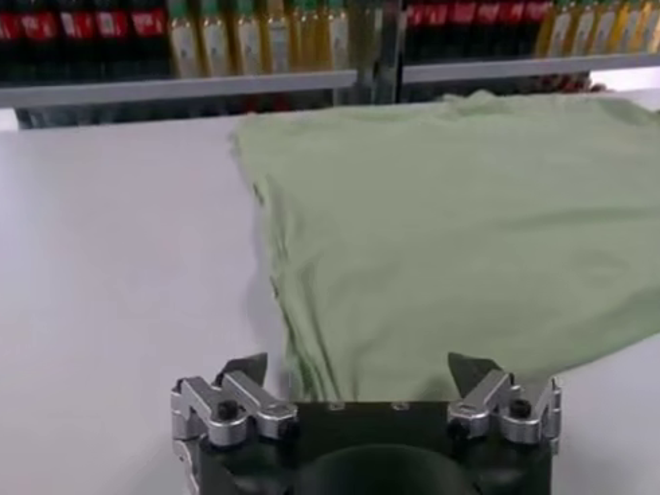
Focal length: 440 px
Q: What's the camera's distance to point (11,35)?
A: 0.916 m
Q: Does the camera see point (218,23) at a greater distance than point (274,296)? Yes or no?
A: Yes
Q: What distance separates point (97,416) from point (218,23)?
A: 0.981 m
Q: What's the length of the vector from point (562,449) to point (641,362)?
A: 0.084 m
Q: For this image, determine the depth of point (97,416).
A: 0.218 m
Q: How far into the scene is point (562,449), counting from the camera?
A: 0.196 m
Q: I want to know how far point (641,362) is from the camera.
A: 0.239 m
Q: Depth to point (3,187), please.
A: 0.418 m
